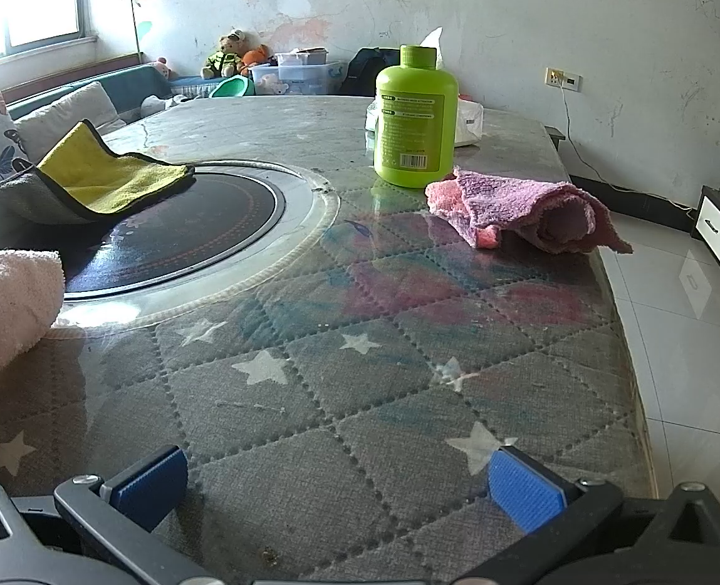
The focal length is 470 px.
1. What's the depth to the green opaque bottle at pixel x=415, y=118? In metres, please. Return JSON.
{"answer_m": 0.353}
2. Judge whether the pink-purple towel at pixel x=525, y=212 lies more than 0.2m away from the camera. Return JSON.
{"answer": true}
3. I'd like the distance from the camera to the spot at pixel x=40, y=427. In metres, please. Return JSON.
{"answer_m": 0.161}
4. What's the depth of the dark round plate at pixel x=187, y=240 in this frame? In metres, please. Return JSON.
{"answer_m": 0.317}
5. Q: distance between the pink-purple towel at pixel x=525, y=212 and the green opaque bottle at pixel x=415, y=118? In metres, please. Return JSON.
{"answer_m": 0.134}
6. Guess how far the spot at pixel x=662, y=396 is from the lens. In metres, please. Return JSON.
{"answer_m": 1.150}
7. The spot at pixel x=171, y=265 — depth? In metres, please. Return JSON.
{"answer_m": 0.283}
8. What distance is the spot at pixel x=176, y=243 from the camera at? In metres, please. Return JSON.
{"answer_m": 0.312}
